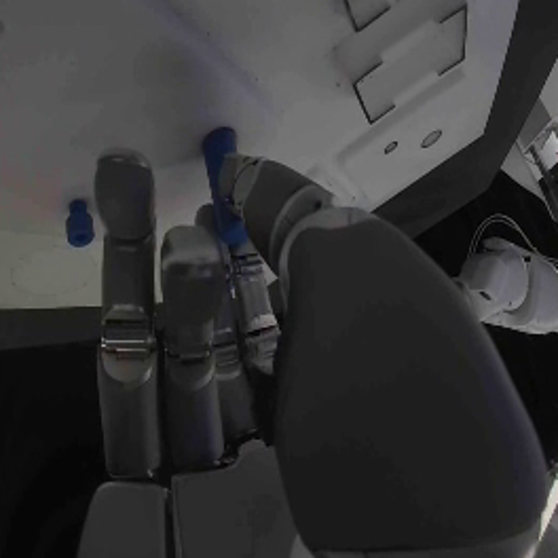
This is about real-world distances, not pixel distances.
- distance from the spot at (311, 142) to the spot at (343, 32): 2.6 inches
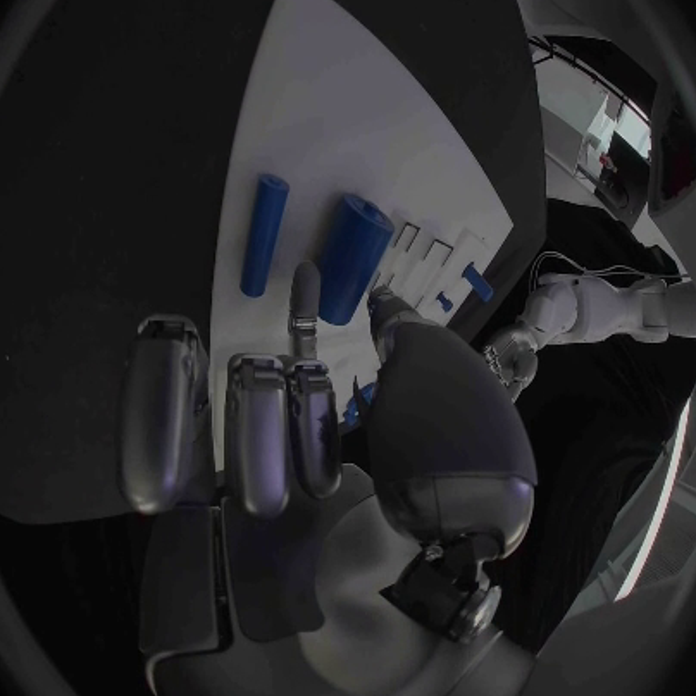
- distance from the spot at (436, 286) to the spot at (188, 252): 9.9 inches
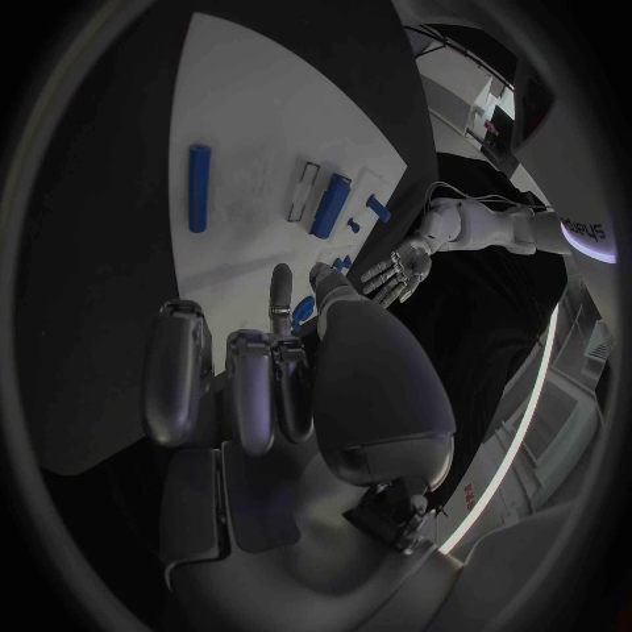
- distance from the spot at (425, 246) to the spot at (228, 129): 18.3 inches
